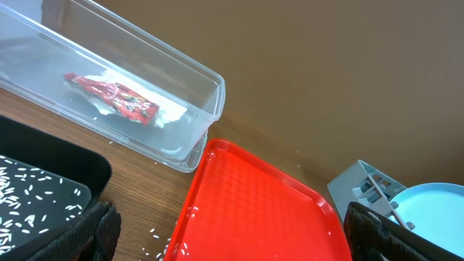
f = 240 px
the small crumpled red snack wrapper at (116,99) sideways distance from gripper: 16 cm left.
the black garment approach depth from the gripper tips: Not in this picture.
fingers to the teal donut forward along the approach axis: No teal donut in view.
